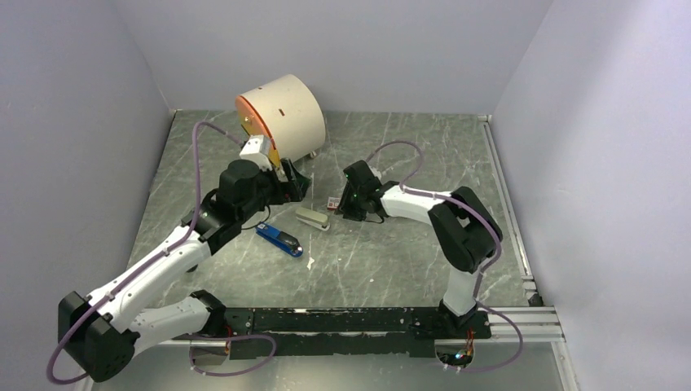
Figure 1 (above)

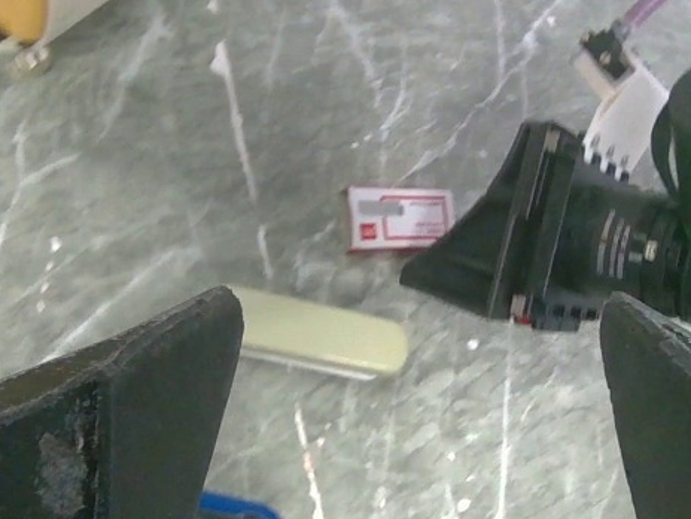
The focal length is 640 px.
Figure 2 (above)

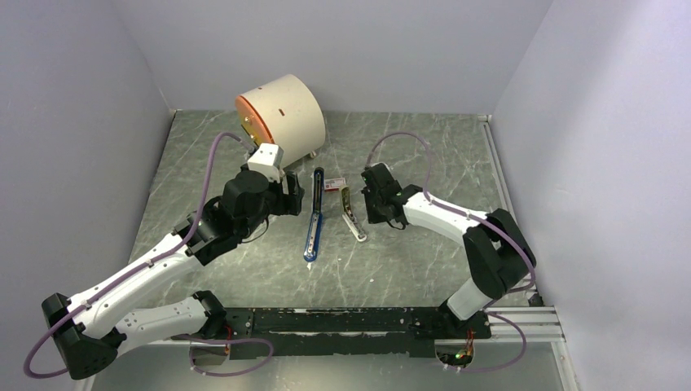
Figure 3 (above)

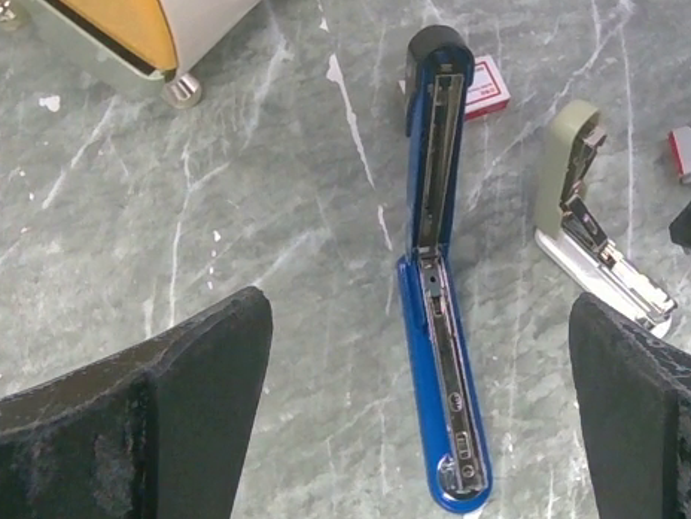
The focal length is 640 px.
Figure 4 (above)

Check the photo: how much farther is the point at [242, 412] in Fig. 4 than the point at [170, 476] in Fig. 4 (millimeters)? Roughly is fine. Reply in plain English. Just about 33 mm.
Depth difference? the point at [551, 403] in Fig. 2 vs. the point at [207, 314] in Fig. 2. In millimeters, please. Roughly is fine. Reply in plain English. That's about 280 mm.
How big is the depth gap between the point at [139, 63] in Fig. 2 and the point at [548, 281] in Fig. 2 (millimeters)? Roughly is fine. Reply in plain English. by 82 mm
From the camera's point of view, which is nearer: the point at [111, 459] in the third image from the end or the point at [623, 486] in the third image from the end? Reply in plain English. I'd say the point at [111, 459] in the third image from the end.
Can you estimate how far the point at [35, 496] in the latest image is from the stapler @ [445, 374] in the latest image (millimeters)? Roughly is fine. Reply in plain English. Approximately 311 mm.
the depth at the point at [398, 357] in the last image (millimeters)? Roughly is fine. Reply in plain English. I'd say 392 mm.
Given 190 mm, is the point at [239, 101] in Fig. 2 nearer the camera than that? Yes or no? no
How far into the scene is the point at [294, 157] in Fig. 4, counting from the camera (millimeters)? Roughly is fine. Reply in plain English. That's 423 mm.
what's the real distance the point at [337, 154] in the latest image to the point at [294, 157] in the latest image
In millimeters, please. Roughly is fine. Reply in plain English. Looks like 28 mm.
